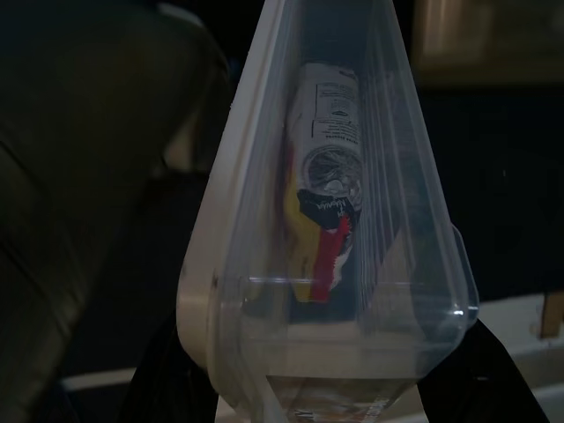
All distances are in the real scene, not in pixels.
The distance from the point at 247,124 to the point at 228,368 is 6.1 cm.
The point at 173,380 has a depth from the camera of 6.7 cm.
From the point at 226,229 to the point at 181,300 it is 1.7 cm.
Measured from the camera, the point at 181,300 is 6.4 cm away.
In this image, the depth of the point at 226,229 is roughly 7.4 cm.
